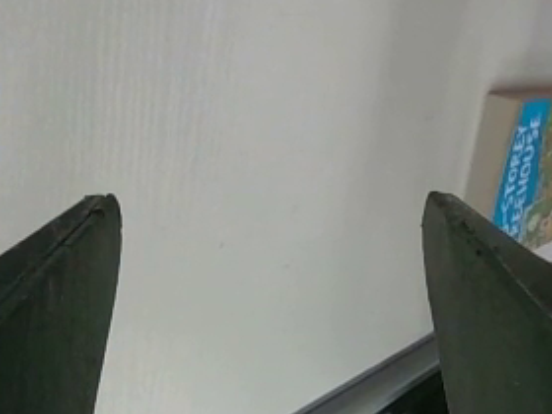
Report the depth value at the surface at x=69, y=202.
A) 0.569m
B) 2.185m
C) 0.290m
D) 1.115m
C) 0.290m
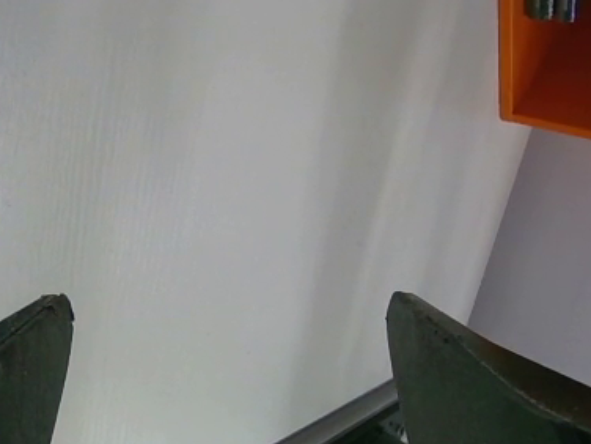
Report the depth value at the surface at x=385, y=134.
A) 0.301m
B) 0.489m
B) 0.489m
